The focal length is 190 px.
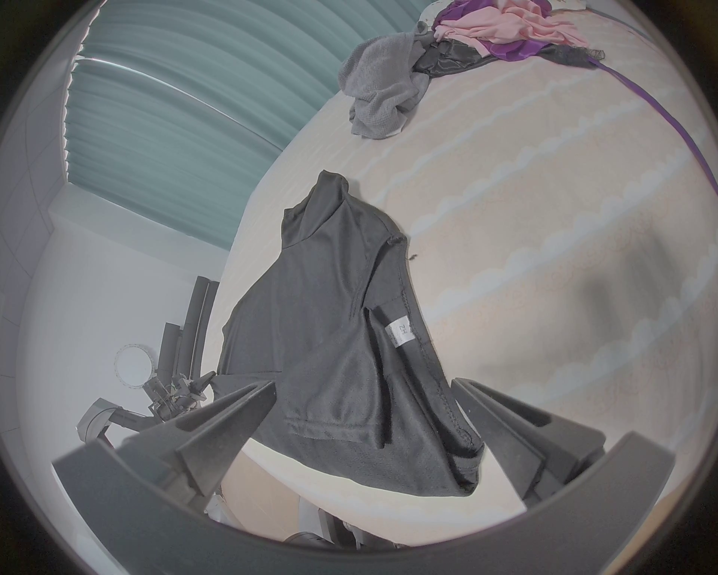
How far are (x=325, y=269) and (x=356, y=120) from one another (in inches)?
11.04

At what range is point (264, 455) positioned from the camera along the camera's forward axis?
22.7 centimetres

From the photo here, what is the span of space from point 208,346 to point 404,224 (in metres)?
0.96

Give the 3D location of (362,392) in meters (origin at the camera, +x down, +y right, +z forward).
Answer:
(0.085, 0.003, 0.146)

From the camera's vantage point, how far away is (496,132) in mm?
135

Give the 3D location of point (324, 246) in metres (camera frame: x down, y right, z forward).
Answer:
(-0.056, -0.047, 0.260)

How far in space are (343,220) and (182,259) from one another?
2.69 m

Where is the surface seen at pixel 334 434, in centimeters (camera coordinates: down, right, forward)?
(12.9, -2.1, 14.6)

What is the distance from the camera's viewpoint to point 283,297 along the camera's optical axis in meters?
0.30

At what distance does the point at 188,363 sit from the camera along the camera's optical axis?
5.079 feet

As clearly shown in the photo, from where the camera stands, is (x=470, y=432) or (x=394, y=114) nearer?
(x=470, y=432)

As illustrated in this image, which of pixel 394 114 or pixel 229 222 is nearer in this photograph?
pixel 394 114

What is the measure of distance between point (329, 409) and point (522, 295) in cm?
17.6

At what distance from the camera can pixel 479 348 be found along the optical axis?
0.11 m

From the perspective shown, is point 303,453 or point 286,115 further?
point 286,115

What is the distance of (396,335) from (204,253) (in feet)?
9.45

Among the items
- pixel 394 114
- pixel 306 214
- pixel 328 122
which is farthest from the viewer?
pixel 328 122

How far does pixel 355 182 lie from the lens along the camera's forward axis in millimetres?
269

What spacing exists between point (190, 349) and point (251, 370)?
212.3 cm

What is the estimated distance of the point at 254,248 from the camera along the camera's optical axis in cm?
58.0

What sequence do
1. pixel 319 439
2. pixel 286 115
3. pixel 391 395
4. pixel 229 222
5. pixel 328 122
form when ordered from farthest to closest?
pixel 229 222
pixel 286 115
pixel 328 122
pixel 319 439
pixel 391 395

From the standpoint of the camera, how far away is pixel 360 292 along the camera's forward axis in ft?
0.62

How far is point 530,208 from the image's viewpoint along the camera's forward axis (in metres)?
0.11
